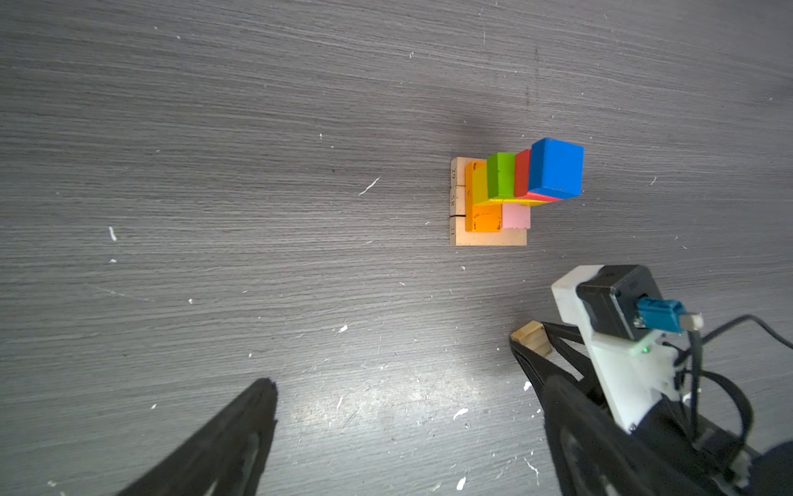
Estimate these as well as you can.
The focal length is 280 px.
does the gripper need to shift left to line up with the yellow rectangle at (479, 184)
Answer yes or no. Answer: no
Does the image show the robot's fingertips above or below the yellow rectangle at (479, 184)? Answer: below
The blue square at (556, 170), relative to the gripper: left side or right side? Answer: right
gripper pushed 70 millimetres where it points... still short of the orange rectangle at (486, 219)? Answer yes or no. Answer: yes
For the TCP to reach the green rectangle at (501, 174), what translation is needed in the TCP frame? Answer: right: 70 millimetres / up: 36 millimetres / forward: 133 millimetres
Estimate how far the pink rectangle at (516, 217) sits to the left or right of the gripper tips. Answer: right: 103 millimetres
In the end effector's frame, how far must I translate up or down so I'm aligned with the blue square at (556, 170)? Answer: up: 45 millimetres
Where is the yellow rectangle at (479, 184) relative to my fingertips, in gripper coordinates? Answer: right: 63 millimetres / up: 22 millimetres / forward: 158 millimetres
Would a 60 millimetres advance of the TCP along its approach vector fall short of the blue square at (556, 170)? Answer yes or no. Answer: yes
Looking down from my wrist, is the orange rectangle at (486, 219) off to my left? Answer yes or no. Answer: no
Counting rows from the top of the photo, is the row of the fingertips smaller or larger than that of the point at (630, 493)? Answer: smaller
